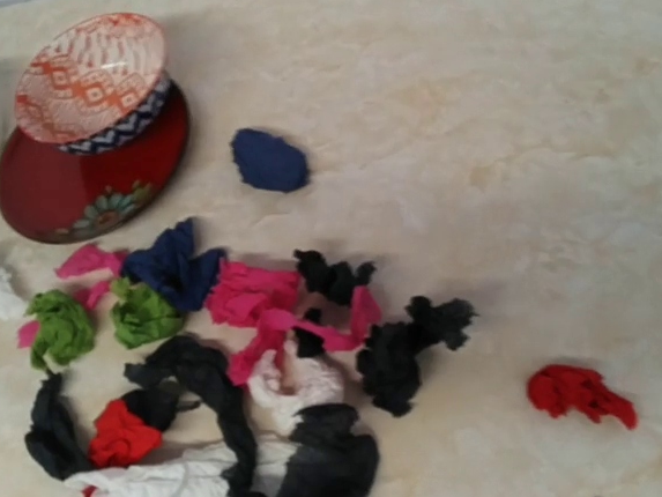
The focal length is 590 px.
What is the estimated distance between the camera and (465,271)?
0.345 m

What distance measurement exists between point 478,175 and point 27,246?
0.319 meters

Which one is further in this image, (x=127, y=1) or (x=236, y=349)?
(x=127, y=1)

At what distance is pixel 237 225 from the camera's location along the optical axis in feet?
1.243

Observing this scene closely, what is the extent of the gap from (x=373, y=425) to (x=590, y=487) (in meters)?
0.119

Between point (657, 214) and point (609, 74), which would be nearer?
point (657, 214)

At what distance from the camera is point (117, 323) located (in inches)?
13.28

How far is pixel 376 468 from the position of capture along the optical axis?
0.962 ft

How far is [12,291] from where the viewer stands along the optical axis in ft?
1.207

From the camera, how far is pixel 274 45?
17.80 inches

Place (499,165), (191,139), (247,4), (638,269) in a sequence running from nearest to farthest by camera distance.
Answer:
(638,269), (499,165), (191,139), (247,4)

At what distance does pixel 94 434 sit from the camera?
0.325 m

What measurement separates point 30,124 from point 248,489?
0.280 m

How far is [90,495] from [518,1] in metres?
0.463

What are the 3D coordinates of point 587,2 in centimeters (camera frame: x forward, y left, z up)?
(43.5, -20.8, 19.8)

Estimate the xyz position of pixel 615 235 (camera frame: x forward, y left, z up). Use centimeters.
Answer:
(34.2, -17.4, 0.8)

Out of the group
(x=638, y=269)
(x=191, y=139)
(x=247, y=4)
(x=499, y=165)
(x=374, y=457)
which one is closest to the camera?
(x=374, y=457)

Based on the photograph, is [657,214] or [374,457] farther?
[657,214]

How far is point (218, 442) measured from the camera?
316 mm

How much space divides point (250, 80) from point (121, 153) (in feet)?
0.365

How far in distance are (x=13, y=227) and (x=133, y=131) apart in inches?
4.39

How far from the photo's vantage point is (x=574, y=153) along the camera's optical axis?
14.65 inches

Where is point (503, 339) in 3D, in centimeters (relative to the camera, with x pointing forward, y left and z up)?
(32.3, -9.7, -5.1)
